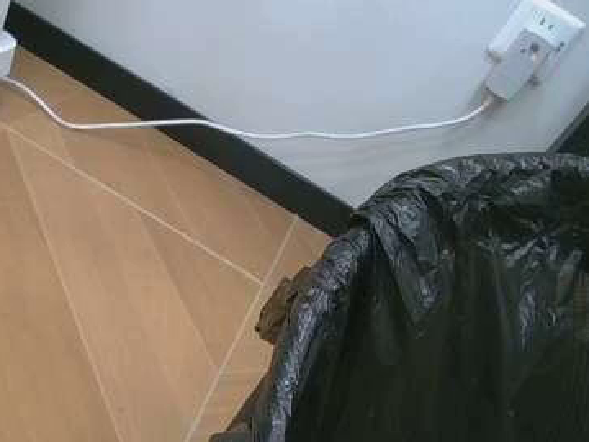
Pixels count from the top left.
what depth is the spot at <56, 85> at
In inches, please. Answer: 39.2 in
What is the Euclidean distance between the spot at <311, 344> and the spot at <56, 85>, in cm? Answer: 92.1 cm
